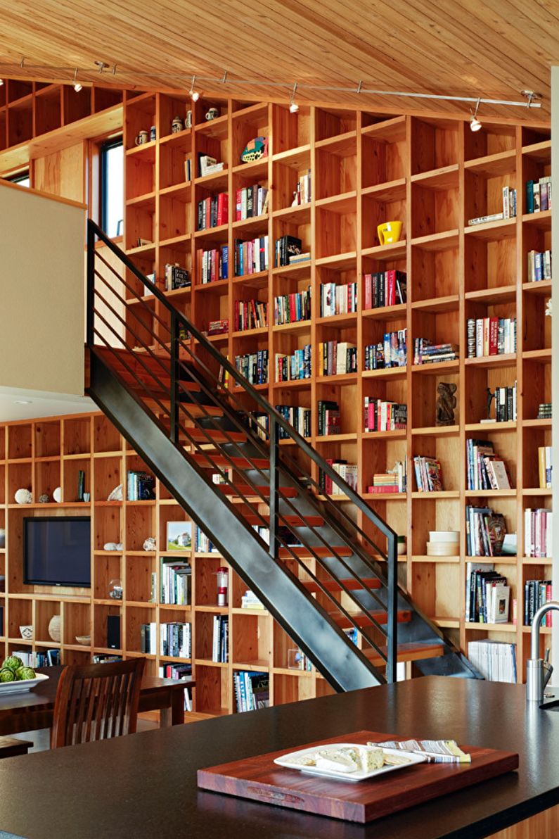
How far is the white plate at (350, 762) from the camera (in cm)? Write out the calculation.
Opposite edges: (273, 761), (427, 761)
True span ~ 27.2 cm
Span in the image = 427 - 273 = 154 px
Focal length ~ 1000 px
Depth = focal length * true span / span in the image = 1000 * 27.2 / 154 = 176.6 cm
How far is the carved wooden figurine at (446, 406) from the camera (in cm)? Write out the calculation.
Opposite edges: (446, 382), (445, 426)
True span ~ 27.0 cm
Span in the image = sqrt((446 - 445)**2 + (426 - 382)**2) = 44 px
Depth = focal length * true span / span in the image = 1000 * 27.0 / 44 = 613.6 cm
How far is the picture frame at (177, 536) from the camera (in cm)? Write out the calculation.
Opposite edges: (179, 521), (179, 550)
True span ~ 22.3 cm
Span in the image = 550 - 521 = 29 px
Depth = focal length * true span / span in the image = 1000 * 22.3 / 29 = 769.0 cm
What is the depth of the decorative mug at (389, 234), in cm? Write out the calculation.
Opposite edges: (376, 232), (401, 232)
True span ~ 16.1 cm
Span in the image = 401 - 376 = 25 px
Depth = focal length * true span / span in the image = 1000 * 16.1 / 25 = 644.0 cm
